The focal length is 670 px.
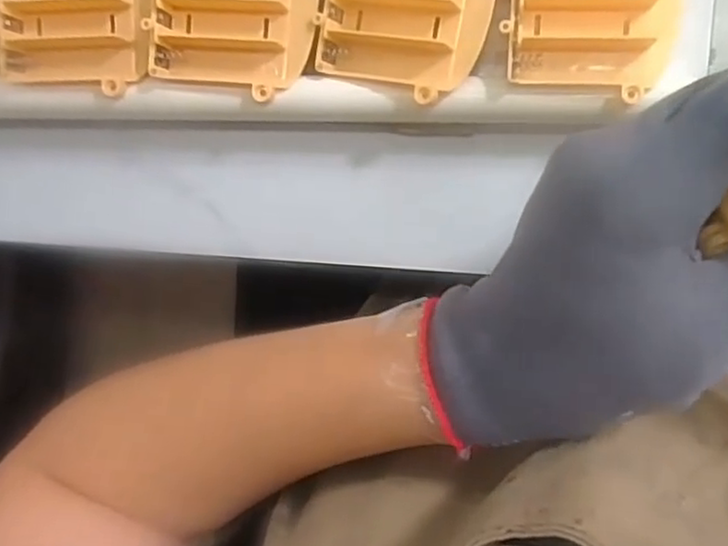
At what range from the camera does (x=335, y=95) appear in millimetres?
288

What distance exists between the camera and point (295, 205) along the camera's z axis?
0.32m

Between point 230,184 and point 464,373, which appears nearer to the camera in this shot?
point 464,373

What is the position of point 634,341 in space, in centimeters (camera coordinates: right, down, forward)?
(6.8, 1.7, 16.9)

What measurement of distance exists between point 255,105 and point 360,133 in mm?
50

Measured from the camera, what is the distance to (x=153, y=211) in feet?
1.10

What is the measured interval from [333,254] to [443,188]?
0.203 feet

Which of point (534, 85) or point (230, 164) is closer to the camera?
point (534, 85)

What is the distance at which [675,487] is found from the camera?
19.7cm

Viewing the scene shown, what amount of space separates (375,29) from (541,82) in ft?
0.24

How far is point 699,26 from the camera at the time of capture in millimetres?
287

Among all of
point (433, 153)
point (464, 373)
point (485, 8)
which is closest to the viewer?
point (464, 373)

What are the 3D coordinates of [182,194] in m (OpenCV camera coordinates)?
(-0.088, -0.039, 0.329)

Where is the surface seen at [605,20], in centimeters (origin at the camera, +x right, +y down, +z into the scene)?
(9.9, -10.3, 26.9)

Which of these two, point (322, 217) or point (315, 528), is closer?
point (315, 528)

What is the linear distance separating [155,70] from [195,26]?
2.7cm

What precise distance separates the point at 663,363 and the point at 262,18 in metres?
0.21

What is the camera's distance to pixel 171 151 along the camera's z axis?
1.048ft

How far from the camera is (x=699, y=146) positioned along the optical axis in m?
0.16

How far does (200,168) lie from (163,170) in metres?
0.02

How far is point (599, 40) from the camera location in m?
0.27

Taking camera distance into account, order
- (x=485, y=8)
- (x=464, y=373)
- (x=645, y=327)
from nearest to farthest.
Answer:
(x=645, y=327)
(x=464, y=373)
(x=485, y=8)

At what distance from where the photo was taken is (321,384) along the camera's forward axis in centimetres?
23.1
